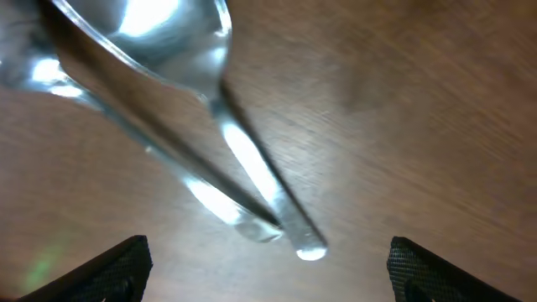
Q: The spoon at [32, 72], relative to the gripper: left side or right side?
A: I'm going with left.
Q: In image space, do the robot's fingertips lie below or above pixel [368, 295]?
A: In the frame, the robot's fingertips are above pixel [368, 295].
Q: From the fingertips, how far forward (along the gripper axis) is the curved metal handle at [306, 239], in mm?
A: About 54mm, forward only.
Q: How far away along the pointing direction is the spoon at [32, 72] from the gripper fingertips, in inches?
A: The spoon at [32, 72]: 1.1in.
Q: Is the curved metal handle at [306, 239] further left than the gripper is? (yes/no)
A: no
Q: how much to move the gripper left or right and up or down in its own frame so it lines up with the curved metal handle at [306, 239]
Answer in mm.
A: Move the gripper 24mm to the right and 45mm down.
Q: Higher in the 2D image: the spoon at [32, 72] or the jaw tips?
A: The spoon at [32, 72] is higher in the 2D image.
